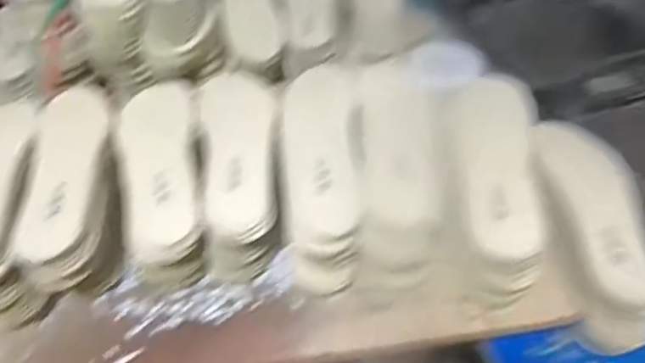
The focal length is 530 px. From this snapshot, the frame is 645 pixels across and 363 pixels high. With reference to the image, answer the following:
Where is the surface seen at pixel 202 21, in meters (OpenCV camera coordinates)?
(-0.154, -0.206, 0.680)

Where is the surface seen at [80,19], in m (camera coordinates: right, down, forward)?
(-0.300, -0.202, 0.656)

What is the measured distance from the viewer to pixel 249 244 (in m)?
0.510

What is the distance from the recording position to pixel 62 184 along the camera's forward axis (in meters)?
0.528

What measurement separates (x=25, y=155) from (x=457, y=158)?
0.453 meters

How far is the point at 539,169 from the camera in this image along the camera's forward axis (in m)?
0.615

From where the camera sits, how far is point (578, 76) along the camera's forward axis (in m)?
0.880

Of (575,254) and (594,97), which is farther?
(594,97)

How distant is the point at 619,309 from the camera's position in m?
0.516

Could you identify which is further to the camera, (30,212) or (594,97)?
(594,97)

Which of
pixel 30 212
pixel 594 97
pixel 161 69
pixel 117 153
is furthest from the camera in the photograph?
pixel 594 97

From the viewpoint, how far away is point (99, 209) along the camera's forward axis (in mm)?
521

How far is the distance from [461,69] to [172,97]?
1.234 ft

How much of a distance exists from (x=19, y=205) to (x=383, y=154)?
0.366 meters

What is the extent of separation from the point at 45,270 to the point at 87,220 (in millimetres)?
57

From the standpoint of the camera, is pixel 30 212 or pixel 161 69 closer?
pixel 30 212

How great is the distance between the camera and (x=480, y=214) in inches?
19.87

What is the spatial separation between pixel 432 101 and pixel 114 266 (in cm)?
39.2

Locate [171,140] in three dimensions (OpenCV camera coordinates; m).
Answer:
(-0.167, -0.045, 0.582)

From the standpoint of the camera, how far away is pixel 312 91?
2.041 ft

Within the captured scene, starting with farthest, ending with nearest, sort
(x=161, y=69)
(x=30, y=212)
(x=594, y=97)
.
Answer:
1. (x=594, y=97)
2. (x=161, y=69)
3. (x=30, y=212)

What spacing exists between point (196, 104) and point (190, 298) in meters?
0.226

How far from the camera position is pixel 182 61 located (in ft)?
2.181
